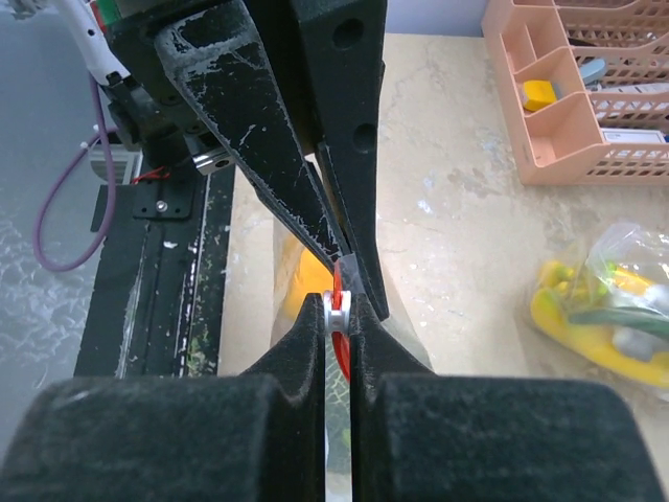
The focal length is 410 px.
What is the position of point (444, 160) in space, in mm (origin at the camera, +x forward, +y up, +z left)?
(573, 134, -144)

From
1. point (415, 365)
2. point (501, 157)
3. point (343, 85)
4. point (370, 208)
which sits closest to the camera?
point (415, 365)

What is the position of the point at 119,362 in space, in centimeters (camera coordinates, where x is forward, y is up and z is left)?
(43.1, -11.2, 23.5)

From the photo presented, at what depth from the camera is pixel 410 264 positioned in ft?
1.664

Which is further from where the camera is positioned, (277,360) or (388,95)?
(388,95)

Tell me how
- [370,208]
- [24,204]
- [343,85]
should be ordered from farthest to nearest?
1. [24,204]
2. [370,208]
3. [343,85]

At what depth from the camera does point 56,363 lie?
0.427m

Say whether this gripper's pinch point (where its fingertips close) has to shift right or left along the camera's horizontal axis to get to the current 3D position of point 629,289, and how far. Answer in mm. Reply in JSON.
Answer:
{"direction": "right", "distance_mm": 250}

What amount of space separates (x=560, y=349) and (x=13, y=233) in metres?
0.660

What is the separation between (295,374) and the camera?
77 mm

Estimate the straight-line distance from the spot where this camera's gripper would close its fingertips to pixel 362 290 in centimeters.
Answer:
1.2

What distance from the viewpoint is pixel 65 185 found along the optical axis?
1.673 feet

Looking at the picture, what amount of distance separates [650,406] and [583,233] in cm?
21.8

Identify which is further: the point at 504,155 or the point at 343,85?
the point at 504,155

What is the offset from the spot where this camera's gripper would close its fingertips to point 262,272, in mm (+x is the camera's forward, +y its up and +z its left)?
(341, -3, 93)

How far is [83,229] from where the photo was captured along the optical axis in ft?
1.603

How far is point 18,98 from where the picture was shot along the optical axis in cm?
55.7

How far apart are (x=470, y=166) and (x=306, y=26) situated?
1.717 feet

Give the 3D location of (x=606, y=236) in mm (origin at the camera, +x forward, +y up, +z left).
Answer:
(352, 17, -230)

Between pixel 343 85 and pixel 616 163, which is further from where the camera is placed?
pixel 616 163

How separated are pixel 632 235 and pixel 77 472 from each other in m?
0.428

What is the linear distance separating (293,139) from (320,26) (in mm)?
31

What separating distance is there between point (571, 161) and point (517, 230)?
107 mm

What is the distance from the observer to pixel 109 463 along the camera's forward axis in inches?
1.20

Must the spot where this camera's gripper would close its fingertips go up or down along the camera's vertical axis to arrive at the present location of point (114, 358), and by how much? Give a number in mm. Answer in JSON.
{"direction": "down", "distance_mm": 92}

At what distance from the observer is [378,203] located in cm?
53.9

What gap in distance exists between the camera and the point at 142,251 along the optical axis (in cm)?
48.3
